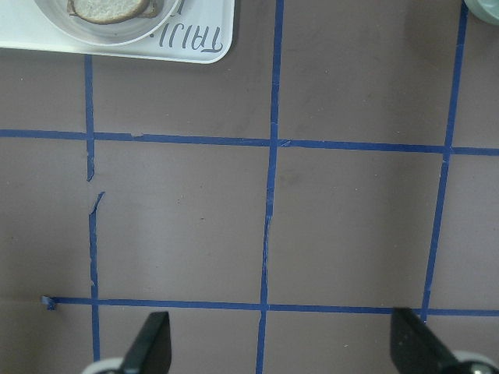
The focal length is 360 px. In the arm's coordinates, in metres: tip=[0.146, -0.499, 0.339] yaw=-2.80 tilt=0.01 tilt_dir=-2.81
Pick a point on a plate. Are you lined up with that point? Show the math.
Plate: at (129, 31)
Where the gripper would land: (257, 201)
Gap right in the image: about -0.157 m
Gap up in the image: about 0.224 m
Image right, in the arm's axes = (cos(yaw), sin(yaw)) = (cos(-2.80), sin(-2.80)) = (-0.942, -0.335)
Image up, in the arm's axes = (-sin(yaw), cos(yaw)) = (0.335, -0.942)
Move = gap right * image right + gap up * image up = -0.157 * (-0.942, -0.335) + 0.224 * (0.335, -0.942) = (0.223, -0.158) m
Goal = tip + move = (0.146, -0.499) + (0.223, -0.158) = (0.369, -0.657) m
Length of the move = sqrt(0.223^2 + (-0.158)^2) = 0.273 m
Lined up (within 0.02 m)? 0.273 >= 0.02, so no
